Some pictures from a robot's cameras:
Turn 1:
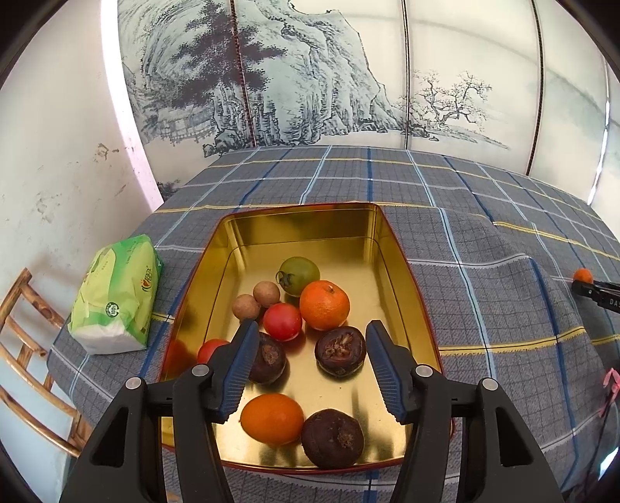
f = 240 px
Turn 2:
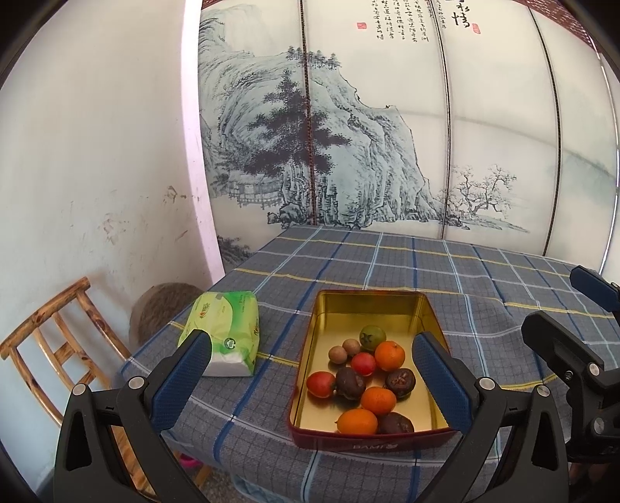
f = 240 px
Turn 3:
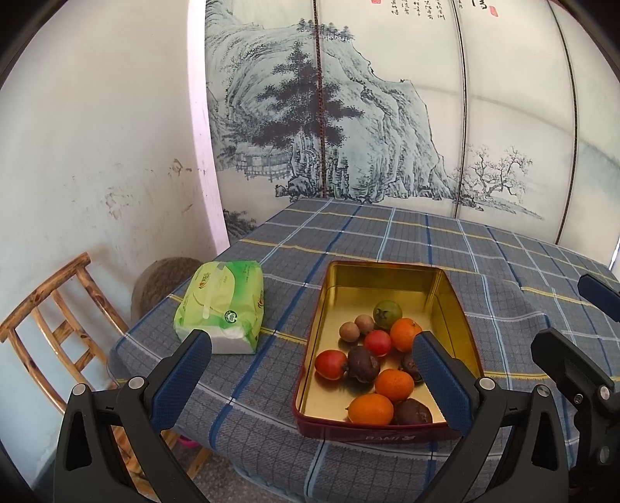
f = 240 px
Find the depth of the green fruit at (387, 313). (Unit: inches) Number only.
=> 10.9
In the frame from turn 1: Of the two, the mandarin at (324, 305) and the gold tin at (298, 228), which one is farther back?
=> gold tin
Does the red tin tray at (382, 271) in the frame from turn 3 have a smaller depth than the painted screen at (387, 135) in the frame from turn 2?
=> Yes
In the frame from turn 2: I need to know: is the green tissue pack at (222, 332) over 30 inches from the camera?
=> No
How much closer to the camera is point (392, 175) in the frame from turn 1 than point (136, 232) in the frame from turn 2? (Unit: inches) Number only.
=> 12.5
